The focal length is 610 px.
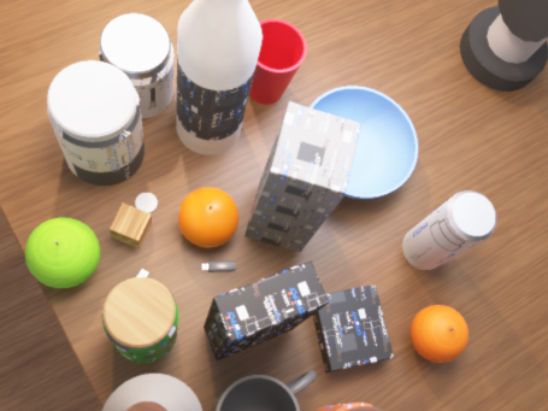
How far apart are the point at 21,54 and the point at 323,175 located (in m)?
0.42

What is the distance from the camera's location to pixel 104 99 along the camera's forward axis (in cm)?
58.8

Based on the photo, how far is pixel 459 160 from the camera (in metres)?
0.77

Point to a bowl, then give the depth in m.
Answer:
(377, 139), 0.757 m

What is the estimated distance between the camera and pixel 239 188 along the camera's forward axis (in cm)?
71.4

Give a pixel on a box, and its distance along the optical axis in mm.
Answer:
[302,176], 517 mm

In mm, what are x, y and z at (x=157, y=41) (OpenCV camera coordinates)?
(-121, -170, 646)

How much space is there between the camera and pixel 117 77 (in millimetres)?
597

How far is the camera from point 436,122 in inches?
31.00

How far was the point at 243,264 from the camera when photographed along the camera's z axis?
0.69 metres

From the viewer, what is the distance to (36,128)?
70.0 cm

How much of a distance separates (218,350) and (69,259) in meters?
0.17

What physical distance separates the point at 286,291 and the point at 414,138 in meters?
0.30

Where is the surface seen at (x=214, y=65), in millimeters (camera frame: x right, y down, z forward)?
(-52, -123, 546)

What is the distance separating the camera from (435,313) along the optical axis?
2.127ft
